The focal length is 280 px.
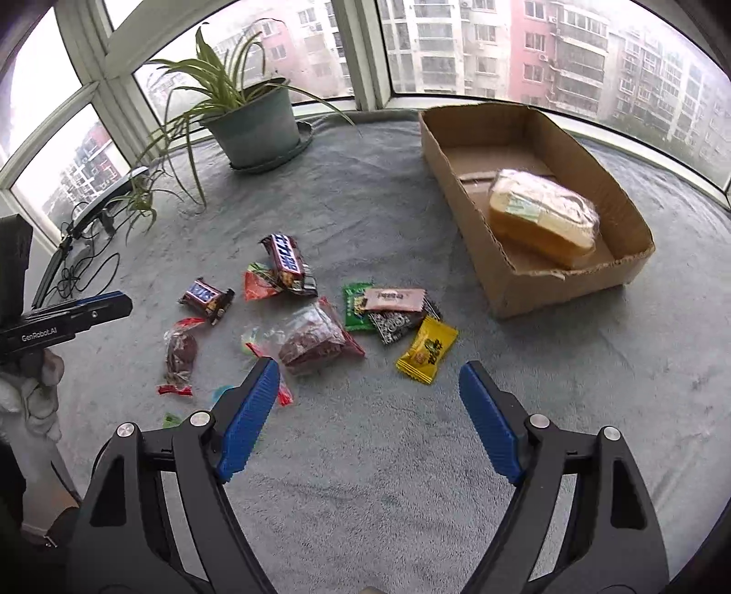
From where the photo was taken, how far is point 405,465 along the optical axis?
158mm

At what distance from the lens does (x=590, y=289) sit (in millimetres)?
169

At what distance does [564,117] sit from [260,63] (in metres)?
0.577

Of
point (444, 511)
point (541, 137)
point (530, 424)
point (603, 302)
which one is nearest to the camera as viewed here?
point (530, 424)

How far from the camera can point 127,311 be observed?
0.550 ft

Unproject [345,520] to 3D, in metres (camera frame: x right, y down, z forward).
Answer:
(-0.014, 0.155, 0.141)

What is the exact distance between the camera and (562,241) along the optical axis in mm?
185

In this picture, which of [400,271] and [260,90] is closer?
[400,271]

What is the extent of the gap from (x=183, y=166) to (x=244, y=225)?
1.251 ft

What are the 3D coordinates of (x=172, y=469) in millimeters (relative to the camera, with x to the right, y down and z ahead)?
(-58, 53, 55)

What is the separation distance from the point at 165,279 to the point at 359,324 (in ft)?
0.900

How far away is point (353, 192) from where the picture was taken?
1.016 feet

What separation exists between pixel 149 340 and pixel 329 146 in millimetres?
361

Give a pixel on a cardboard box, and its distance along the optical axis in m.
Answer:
(457, 151), 0.317 m

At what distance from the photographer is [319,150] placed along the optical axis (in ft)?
1.258

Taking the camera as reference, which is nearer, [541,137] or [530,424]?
[530,424]

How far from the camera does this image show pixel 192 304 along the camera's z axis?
0.824 ft

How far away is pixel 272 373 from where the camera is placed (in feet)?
0.335

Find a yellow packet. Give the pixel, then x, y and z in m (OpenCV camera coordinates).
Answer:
[427, 349], at (0.042, 0.042, 0.190)
